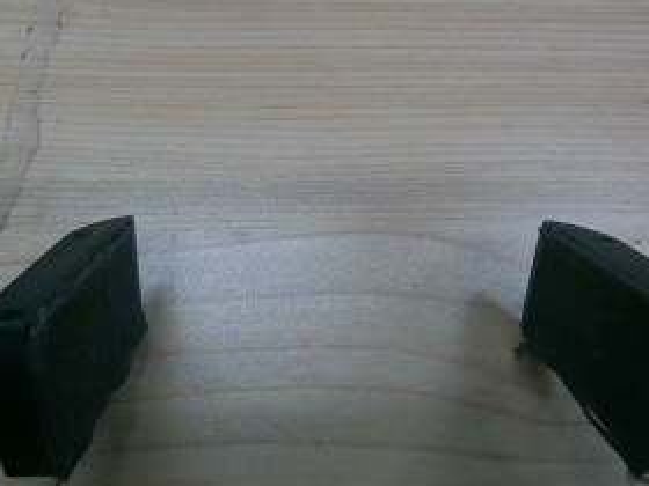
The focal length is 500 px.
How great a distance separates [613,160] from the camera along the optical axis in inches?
6.64

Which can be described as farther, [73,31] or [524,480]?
[73,31]

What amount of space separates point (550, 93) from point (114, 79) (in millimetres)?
149

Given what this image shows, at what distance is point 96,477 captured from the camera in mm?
117

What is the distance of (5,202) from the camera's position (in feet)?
0.47

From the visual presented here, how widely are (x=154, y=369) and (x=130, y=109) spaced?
0.09 m

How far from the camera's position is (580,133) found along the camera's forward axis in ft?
0.56

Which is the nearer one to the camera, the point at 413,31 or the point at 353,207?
the point at 353,207

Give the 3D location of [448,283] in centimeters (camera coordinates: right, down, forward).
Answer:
(3.5, 1.1, 14.6)

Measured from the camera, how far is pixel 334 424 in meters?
0.13

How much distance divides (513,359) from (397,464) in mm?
42

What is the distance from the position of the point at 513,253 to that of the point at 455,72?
0.07 m

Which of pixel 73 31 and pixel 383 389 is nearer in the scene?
pixel 383 389

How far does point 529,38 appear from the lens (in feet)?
0.62

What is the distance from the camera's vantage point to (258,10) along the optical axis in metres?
0.18

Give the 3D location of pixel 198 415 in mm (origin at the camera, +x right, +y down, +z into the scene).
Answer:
(-32, 43, 125)

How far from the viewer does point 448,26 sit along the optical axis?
0.614ft

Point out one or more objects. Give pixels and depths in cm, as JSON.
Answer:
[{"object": "pale scratch", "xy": [19, 107], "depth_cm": 15.6}]
